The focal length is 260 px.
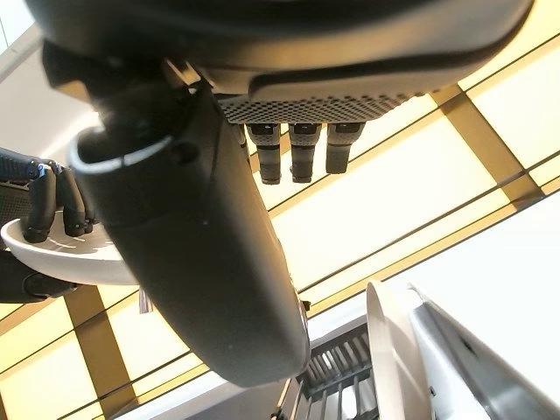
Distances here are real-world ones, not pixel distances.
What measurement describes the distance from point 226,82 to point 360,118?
0.055 meters

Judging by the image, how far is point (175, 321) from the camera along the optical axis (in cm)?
6.9

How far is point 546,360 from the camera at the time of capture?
0.576 feet

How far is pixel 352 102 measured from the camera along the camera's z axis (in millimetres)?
77

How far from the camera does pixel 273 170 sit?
17.1 centimetres

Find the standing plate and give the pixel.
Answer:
(395, 351)

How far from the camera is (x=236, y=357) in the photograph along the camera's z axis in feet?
0.267

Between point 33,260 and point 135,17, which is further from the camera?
point 33,260

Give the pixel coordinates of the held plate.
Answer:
[70,254]

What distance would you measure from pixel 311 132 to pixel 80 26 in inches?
4.76

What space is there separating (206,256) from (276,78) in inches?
1.67

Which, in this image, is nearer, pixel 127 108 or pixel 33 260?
pixel 127 108

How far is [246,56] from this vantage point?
0.050 meters

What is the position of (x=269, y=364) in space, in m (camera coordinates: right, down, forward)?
(-0.003, 0.048, 0.086)

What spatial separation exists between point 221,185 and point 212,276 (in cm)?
2.3

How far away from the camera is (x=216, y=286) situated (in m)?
0.064

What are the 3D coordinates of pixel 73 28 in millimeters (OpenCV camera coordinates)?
(-32, -30, 41)

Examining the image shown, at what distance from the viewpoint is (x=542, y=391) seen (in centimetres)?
15.4

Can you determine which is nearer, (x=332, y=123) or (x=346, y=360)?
(x=332, y=123)
